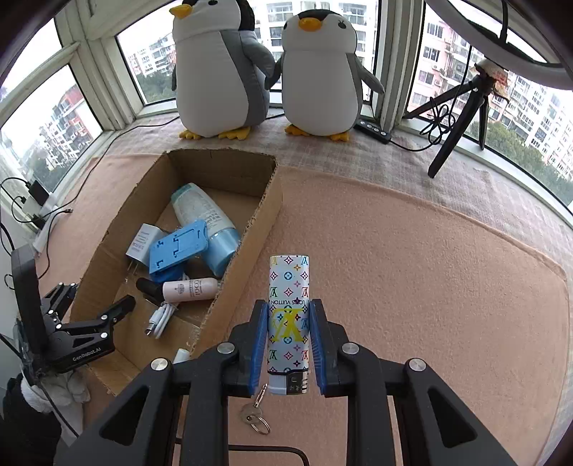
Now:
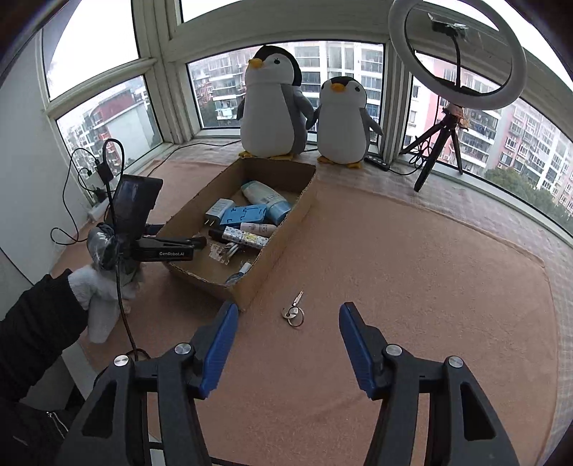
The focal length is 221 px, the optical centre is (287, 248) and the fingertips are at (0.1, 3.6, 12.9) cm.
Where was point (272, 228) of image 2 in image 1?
[210, 286]
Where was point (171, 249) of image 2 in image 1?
[83, 349]
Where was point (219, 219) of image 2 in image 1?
[144, 264]
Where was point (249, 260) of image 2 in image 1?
[186, 339]
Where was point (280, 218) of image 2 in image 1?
[224, 263]
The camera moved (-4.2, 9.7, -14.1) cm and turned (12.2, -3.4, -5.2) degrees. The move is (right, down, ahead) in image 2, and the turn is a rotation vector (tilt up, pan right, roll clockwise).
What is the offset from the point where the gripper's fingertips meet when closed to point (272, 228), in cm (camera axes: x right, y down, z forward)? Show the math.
In image 1: (210, 286)
Lens distortion: small
With the camera's turn undone = (210, 286) rotated by (-12.2, 3.4, 5.2) degrees = (215, 329)
Disparity in y = 329 - 228 = 101 px
Pixels from centre = 329 - 248 = 81 px
Depth = (focal length * move down - pixels from centre * move ahead) / disparity = (221 * 9.7 - 81 * (-14.1)) / 101 = (2143.7 - (-1142.1)) / 101 = 3285.8 / 101 = 32.5 cm
Right of the camera = (x - centre x) * depth / focal length = (272 - 287) * 32.5 / 221 = -2.2 cm
Down from the camera = (y - centre y) * depth / focal length = (228 - 248) * 32.5 / 221 = -2.9 cm
Offset = (right, down, depth) - fingertips = (-2.2, -2.9, 32.5) - (0.1, 3.6, 12.9) = (-2.3, -6.5, 19.6) cm
If I closed now, would that point be between the fingertips? no
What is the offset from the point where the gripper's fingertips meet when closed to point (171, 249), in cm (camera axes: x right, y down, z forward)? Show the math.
In image 1: (83, 349)
Lens distortion: too large to triangulate
Depth ~ 25.2 cm
Right of the camera ~ -14.7 cm
Down from the camera ~ 0.1 cm
Offset = (right, down, depth) - fingertips = (-14.7, 0.1, 25.2) - (0.1, 3.6, 12.9) = (-14.8, -3.5, 12.3) cm
If I closed now, would that point be between the fingertips? no
